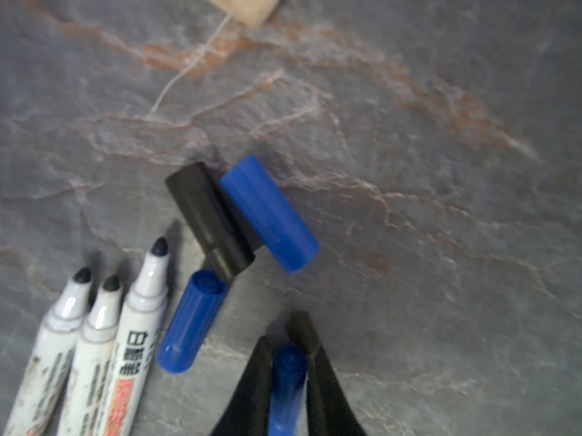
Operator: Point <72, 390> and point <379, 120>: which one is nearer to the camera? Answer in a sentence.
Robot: The nearer one is point <379, 120>.
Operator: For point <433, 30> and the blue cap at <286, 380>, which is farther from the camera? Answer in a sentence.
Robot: I think the blue cap at <286, 380>.
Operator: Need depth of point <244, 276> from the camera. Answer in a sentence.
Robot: Point <244, 276> sits about 9.1 centimetres away.
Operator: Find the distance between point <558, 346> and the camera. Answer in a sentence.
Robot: The depth is 9.1 centimetres.
